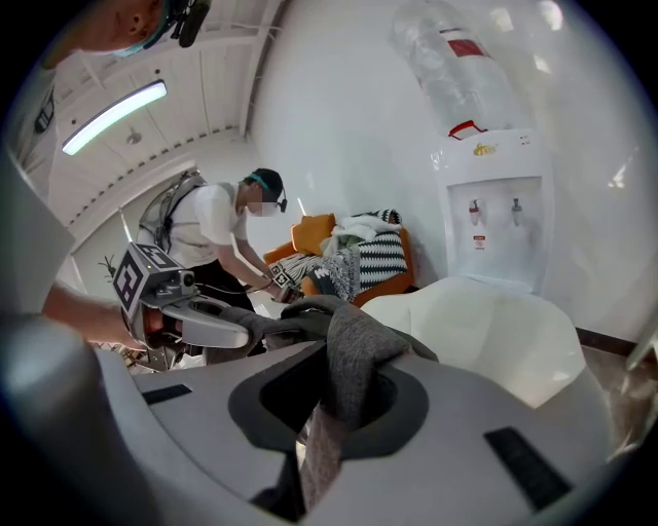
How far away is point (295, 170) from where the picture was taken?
4.921 ft

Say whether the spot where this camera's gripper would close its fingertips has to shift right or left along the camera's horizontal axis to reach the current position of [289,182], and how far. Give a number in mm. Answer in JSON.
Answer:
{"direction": "left", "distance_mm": 529}

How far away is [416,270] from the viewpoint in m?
0.903

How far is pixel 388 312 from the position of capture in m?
0.451

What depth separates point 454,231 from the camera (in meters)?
0.371

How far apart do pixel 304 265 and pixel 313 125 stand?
1.162m

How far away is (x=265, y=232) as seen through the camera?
2507 mm

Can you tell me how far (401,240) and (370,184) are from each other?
1.336 ft

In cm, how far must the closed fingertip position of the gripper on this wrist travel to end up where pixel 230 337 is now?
10.9

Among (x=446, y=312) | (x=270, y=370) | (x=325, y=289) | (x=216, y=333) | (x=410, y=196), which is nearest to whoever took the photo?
(x=270, y=370)

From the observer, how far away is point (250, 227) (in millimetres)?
2395

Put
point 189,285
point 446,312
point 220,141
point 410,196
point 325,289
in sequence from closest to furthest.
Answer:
point 189,285 < point 446,312 < point 325,289 < point 410,196 < point 220,141

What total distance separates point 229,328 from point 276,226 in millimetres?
2668

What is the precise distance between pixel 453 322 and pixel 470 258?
0.210 meters

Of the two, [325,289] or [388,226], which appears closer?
[325,289]

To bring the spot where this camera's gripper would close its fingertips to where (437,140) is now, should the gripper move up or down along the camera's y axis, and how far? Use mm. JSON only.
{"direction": "up", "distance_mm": 574}

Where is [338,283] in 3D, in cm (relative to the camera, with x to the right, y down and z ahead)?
(2.2, 7.3, 59.1)

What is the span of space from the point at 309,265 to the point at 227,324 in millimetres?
1128

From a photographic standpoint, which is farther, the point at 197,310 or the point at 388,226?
the point at 388,226

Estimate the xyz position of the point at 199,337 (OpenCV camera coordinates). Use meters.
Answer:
(-0.139, 0.077, 0.124)

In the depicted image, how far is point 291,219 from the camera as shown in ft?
7.290

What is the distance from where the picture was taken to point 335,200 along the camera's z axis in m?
1.236

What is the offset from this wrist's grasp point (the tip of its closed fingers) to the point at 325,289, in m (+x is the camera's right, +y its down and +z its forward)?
(-0.022, 0.043, 0.480)

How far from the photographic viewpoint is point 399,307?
43.8 cm

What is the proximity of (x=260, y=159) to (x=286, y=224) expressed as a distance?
1.201 m

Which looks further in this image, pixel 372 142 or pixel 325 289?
pixel 372 142

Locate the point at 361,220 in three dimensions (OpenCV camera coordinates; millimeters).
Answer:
(144, -221, 760)
